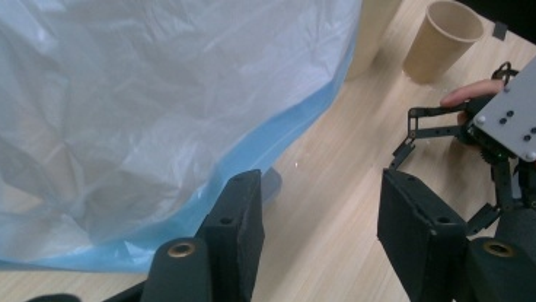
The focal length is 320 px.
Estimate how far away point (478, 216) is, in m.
0.31
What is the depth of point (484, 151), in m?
0.30
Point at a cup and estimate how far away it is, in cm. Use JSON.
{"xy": [459, 24], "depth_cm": 39.9}
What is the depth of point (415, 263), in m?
0.08
